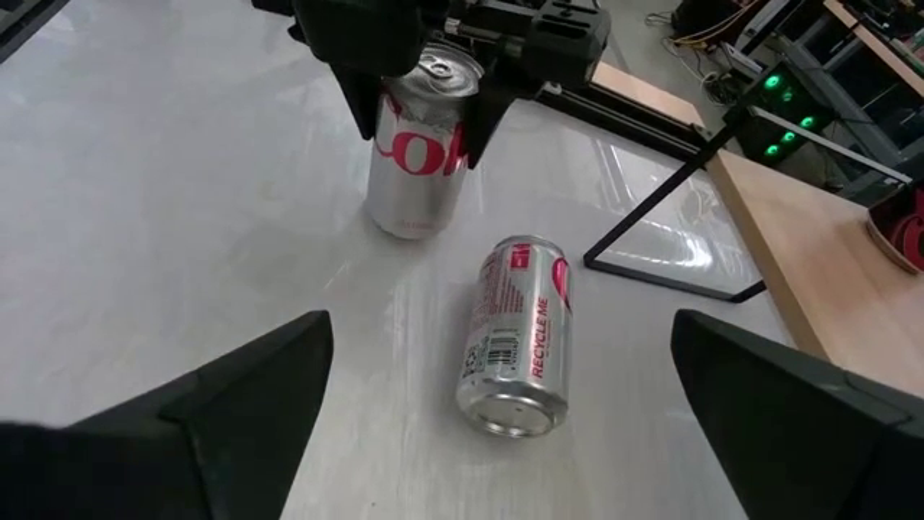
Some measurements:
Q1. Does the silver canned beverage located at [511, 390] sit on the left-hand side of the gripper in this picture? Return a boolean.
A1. false

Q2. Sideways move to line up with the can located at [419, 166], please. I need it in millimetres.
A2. 36 mm to the left, more or less.

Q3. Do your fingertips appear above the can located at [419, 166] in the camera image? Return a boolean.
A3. False.

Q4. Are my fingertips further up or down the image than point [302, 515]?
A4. In the image, the fingertips appear further up.

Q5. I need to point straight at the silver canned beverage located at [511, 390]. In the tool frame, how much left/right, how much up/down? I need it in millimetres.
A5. Move 17 mm to the right and 97 mm down.

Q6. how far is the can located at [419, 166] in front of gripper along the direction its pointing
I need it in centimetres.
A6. Still 18.9 cm.

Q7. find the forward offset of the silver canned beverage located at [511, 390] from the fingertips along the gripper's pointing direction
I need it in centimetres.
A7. 11.3 cm from the fingertips.

